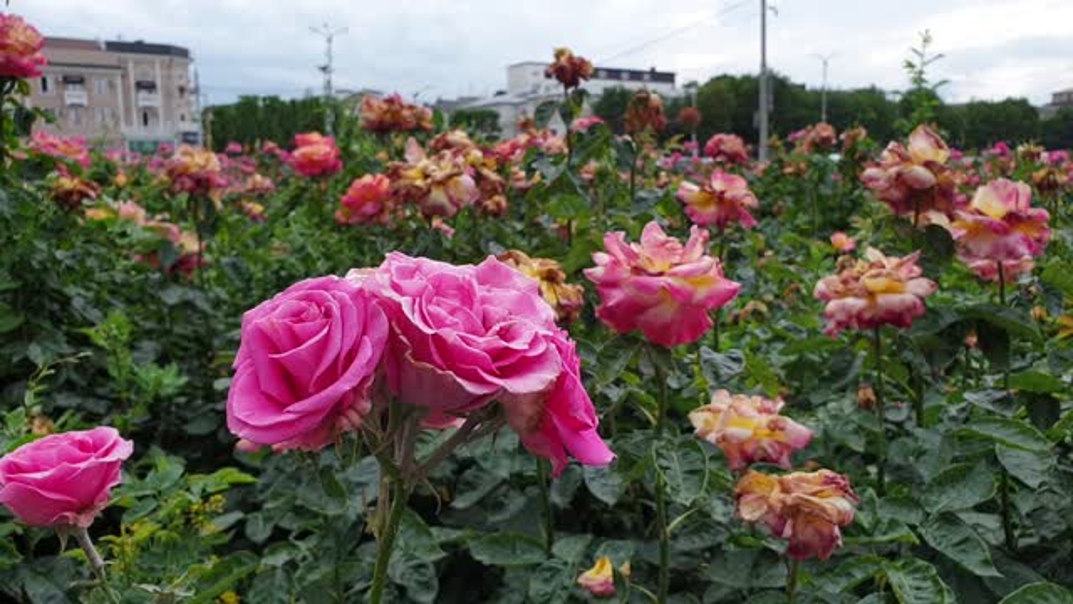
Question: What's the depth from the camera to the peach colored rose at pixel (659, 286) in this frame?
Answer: 106.5 cm

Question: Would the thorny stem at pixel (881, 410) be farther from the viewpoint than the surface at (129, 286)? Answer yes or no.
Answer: no

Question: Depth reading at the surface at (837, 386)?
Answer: 118.5 cm

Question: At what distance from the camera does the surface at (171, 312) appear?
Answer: 137.3 cm

